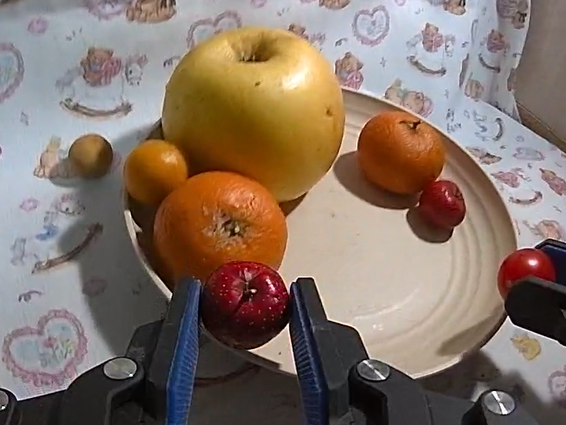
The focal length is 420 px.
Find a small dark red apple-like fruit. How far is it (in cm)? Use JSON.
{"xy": [244, 299], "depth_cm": 11.1}
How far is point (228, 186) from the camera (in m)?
0.154
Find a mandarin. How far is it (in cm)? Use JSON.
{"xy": [217, 218], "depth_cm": 14.5}
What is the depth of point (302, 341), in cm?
9.5
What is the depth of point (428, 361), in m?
0.136
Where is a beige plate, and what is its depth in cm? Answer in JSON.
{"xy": [420, 296], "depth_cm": 17.8}
